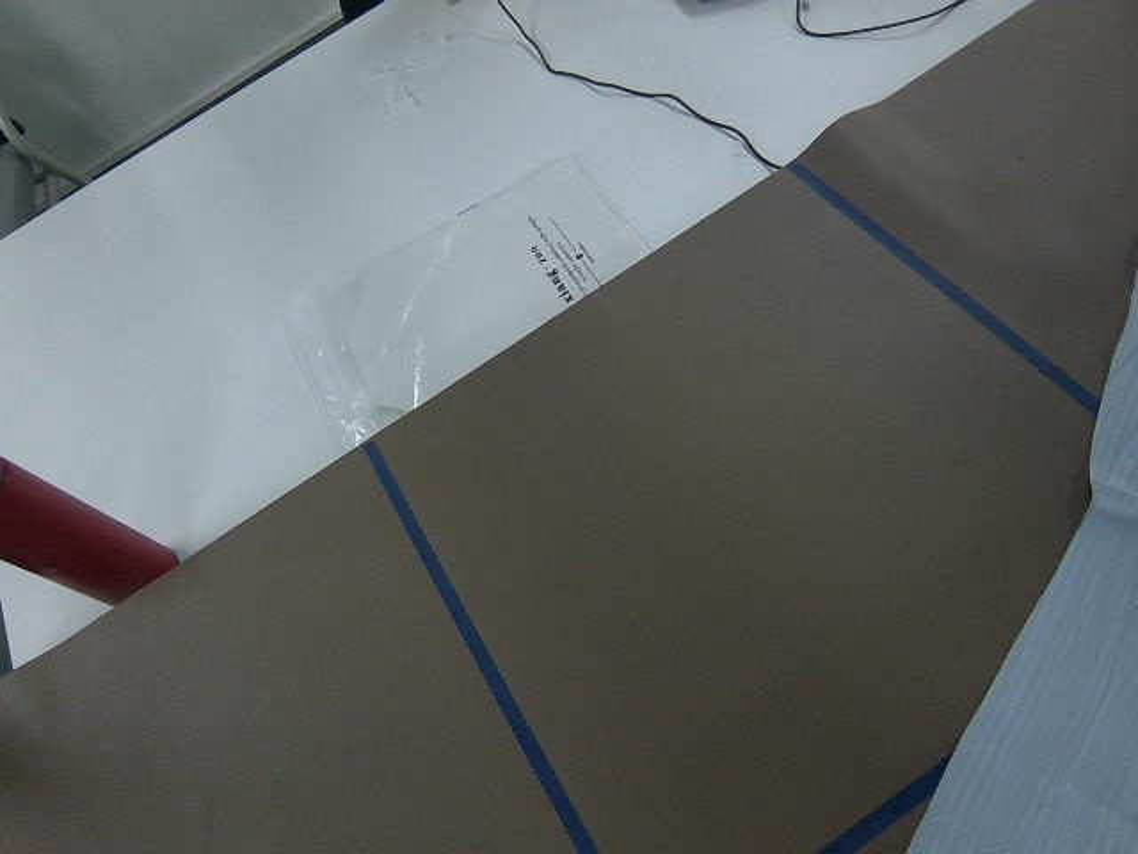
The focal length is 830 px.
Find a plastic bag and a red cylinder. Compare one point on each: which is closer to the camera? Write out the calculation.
Plastic bag: pixel (464, 287), depth ~ 81.7 cm
Red cylinder: pixel (72, 554), depth ~ 64.0 cm
Comparison: 64.0 < 81.7
Closer: red cylinder
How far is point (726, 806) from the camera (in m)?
0.46
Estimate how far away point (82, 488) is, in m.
0.82
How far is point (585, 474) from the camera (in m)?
0.57
